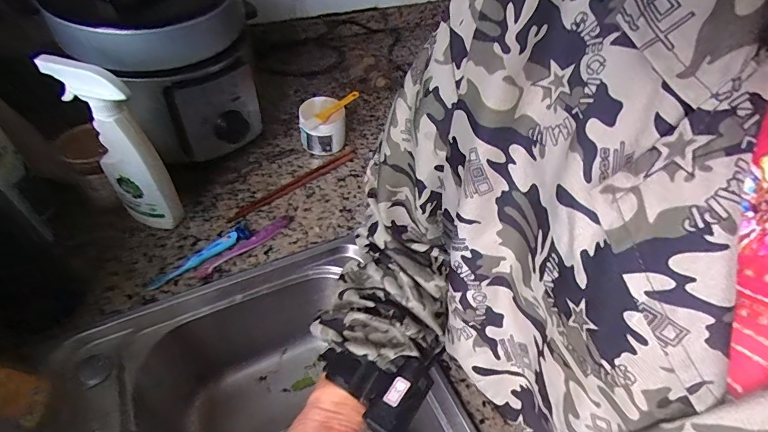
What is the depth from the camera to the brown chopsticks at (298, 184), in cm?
68.6
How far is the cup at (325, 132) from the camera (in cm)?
72.8
